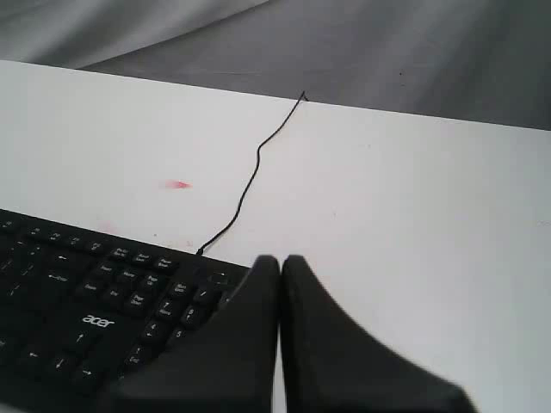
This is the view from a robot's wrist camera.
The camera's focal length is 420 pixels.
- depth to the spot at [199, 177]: 0.494 m
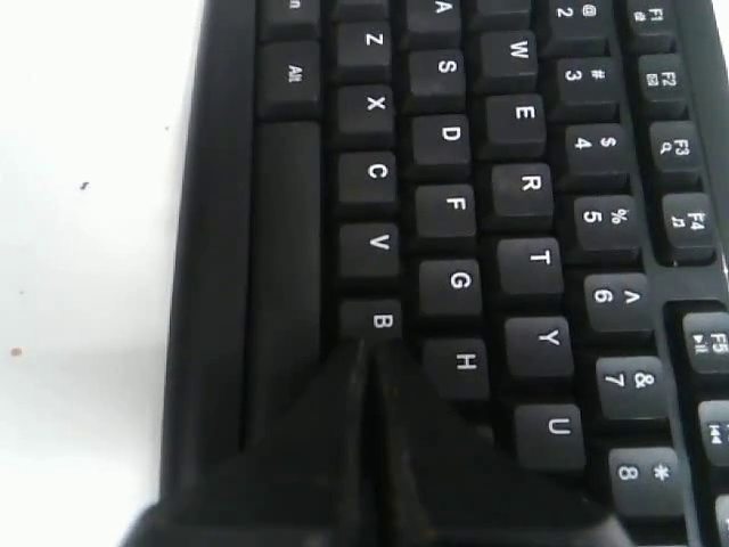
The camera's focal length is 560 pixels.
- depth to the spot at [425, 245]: 0.137 m
